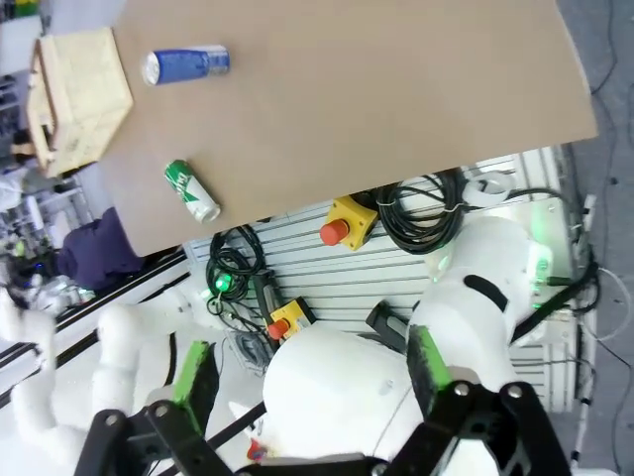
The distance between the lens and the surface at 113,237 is 239 centimetres.
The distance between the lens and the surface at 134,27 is 64 centimetres.
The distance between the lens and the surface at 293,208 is 56 centimetres.
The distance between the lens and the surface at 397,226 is 58 centimetres.
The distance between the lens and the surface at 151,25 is 60 centimetres.
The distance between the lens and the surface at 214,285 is 95 centimetres.
